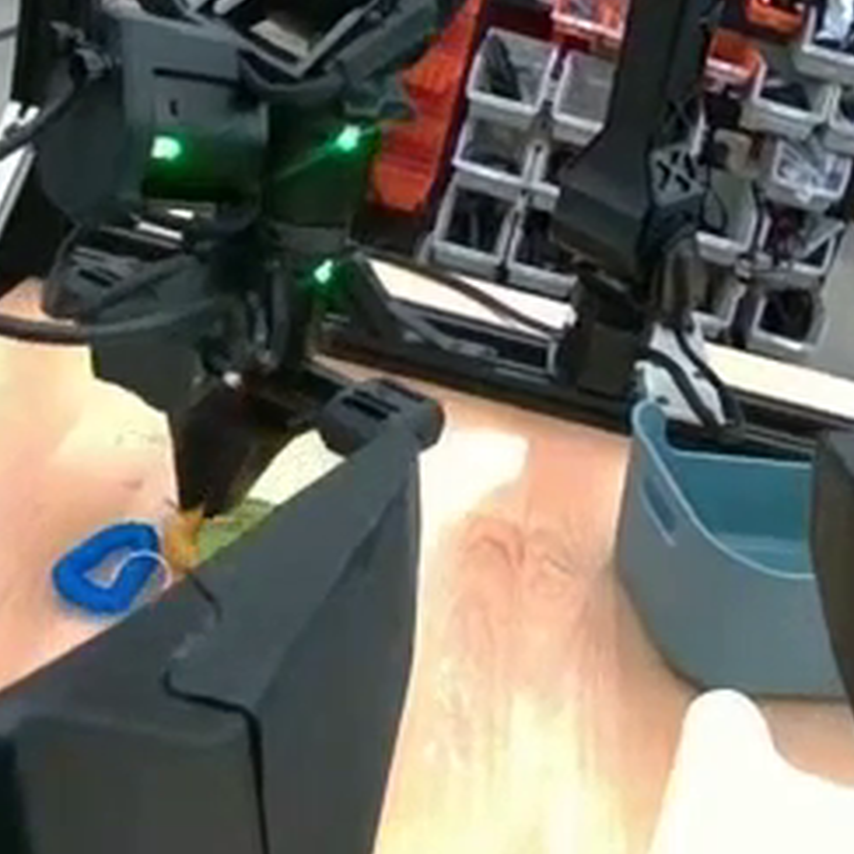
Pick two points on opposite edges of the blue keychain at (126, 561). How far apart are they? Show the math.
True size ≈ 4.7 cm
Opposite edges: (67, 601), (160, 539)
Size in the image = √((160 - 67)² + (601 - 539)²) = 112 px
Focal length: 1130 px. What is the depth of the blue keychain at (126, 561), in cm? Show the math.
Depth = focal length · true size / size in the image = 1130 · 4.7 / 112 = 47.4 cm
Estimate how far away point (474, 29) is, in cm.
247.0
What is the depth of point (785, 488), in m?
0.624
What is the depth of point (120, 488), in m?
0.536
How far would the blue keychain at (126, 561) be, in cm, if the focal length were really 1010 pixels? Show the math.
Depth = focal length · true size / size in the image = 1010 · 4.7 / 112 = 42.4 cm
